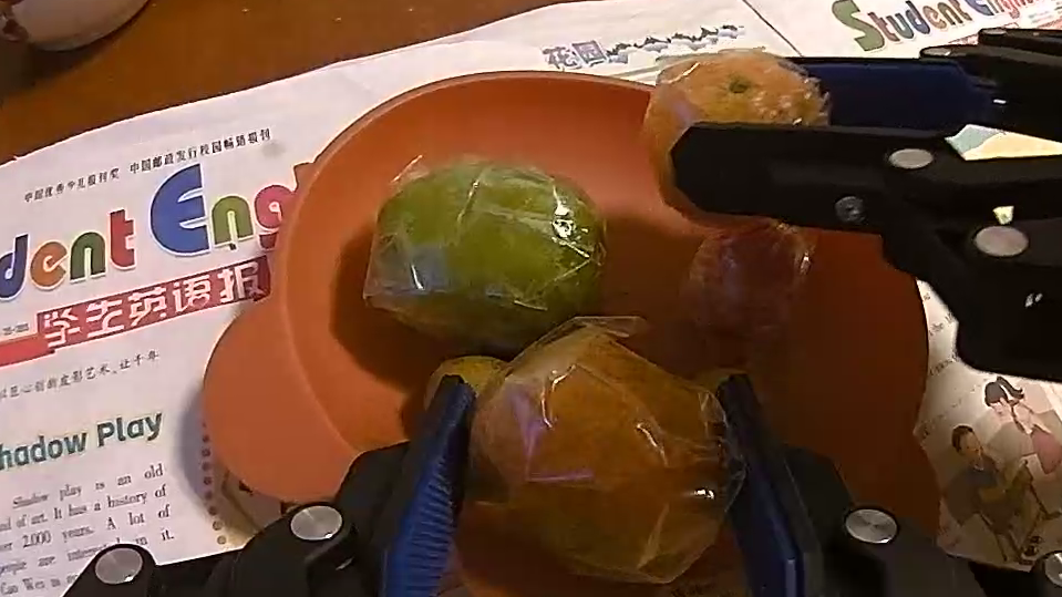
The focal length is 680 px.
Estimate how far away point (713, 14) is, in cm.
27.0
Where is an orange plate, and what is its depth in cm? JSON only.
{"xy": [313, 377], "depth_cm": 13.0}
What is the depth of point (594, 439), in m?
0.09
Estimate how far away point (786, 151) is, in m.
0.12
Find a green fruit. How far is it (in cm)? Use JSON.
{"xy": [485, 257], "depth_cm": 13.7}
